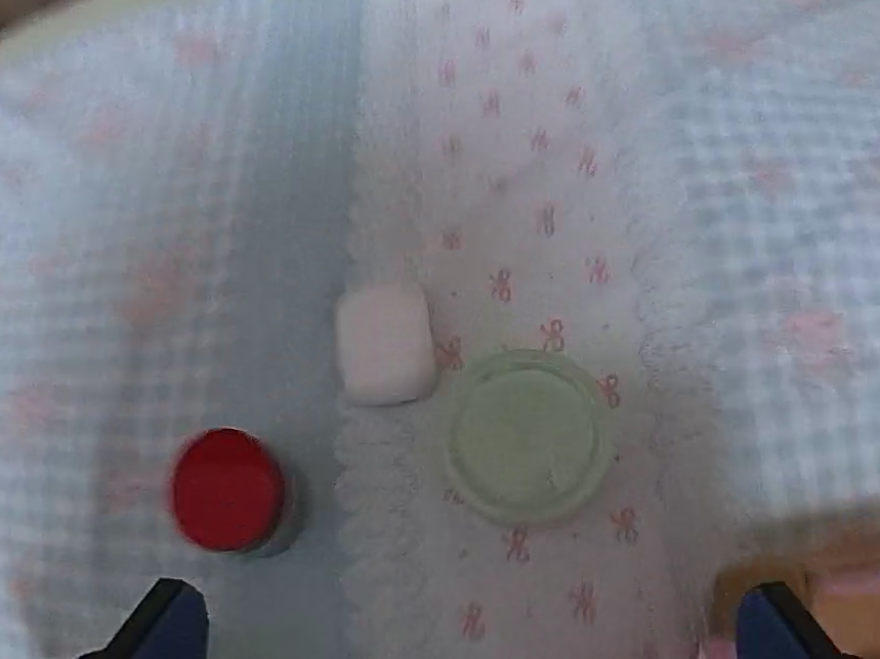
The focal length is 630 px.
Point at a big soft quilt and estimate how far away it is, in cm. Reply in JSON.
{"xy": [825, 202], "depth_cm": 29.1}
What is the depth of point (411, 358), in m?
0.28
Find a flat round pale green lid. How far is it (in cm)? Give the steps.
Pixel: (527, 436)
Edge pixels: (511, 352), (540, 523)
Apparent size = √((540 - 511)² + (523 - 352)²) = 173 px
Physical size ≈ 6.9 cm
Depth = focal length · physical size / apparent size = 630 · 6.9 / 173 = 25.1 cm
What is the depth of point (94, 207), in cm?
34.0
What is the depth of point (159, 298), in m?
0.32
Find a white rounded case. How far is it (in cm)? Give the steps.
Pixel: (380, 344)
Edge pixels: (336, 353), (433, 338)
Apparent size = √((433 - 336)² + (353 - 338)²) = 98 px
Physical size ≈ 4.5 cm
Depth = focal length · physical size / apparent size = 630 · 4.5 / 98 = 28.9 cm
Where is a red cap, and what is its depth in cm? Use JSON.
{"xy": [226, 489], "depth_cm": 24.8}
